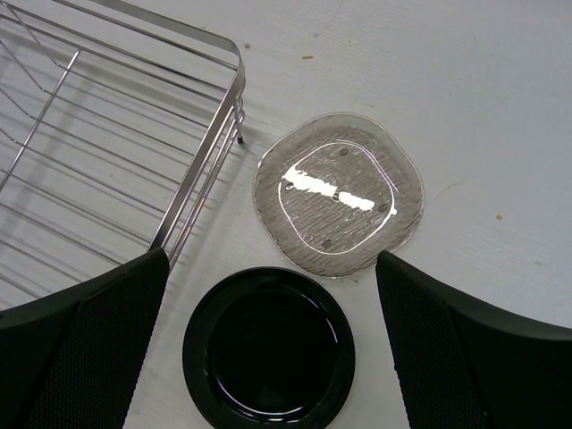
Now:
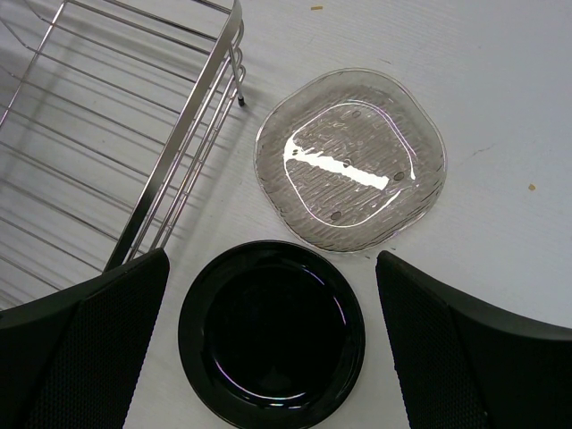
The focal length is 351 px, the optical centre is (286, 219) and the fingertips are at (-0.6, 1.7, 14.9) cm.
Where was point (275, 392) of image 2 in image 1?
[273, 408]
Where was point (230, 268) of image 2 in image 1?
[231, 293]
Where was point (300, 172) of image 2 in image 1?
[294, 204]
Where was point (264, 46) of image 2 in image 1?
[261, 90]
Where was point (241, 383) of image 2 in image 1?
[241, 400]
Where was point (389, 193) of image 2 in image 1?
[374, 223]
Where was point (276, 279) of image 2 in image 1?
[274, 302]
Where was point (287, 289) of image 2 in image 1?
[284, 311]
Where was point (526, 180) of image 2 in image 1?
[494, 211]
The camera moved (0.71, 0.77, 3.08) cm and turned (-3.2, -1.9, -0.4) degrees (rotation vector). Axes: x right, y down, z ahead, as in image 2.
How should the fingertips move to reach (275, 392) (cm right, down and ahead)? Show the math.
Same point in image 1: (273, 408)
Lens distortion: small, but there's too little parallax to triangulate reliably
Estimated depth ≈ 27.8 cm
Right of the camera = (x − centre x) × depth ÷ focal length = (275 − 286) × 27.8 ÷ 351 = -0.9 cm
Down from the camera = (y − centre y) × depth ÷ focal length = (392 − 219) × 27.8 ÷ 351 = 13.7 cm
From the fingertips = (right, down, depth) − fingertips = (-0.9, 13.7, 27.8) − (-0.6, 1.7, 14.9) = (-0.3, 12.0, 12.9) cm
Between the fingers? no
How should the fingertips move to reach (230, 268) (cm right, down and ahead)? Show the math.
Same point in image 1: (231, 293)
Lens distortion: small
Corrected for the turn = (231, 293) rotated by (3.2, 1.9, 0.4) degrees = (243, 272)
Disparity in x = 243 − 230 = 13 px
Pixels from centre = 243 − 286 = -43 px
Depth = (focal length × move right − pixels from centre × move ahead) ÷ disparity = (351 × 0.71 − (-43) × 3.08) ÷ 13 = (249.21 − (-132.44)) ÷ 13 = 381.65 ÷ 13 = 29.4 cm
Right of the camera = (x − centre x) × depth ÷ focal length = (230 − 286) × 29.4 ÷ 351 = -4.7 cm
Down from the camera = (y − centre y) × depth ÷ focal length = (268 − 219) × 29.4 ÷ 351 = 4.1 cm
From the fingertips = (right, down, depth) − fingertips = (-4.7, 4.1, 29.4) − (-0.6, 1.7, 14.9) = (-4.1, 2.4, 14.5) cm
Between the fingers? no
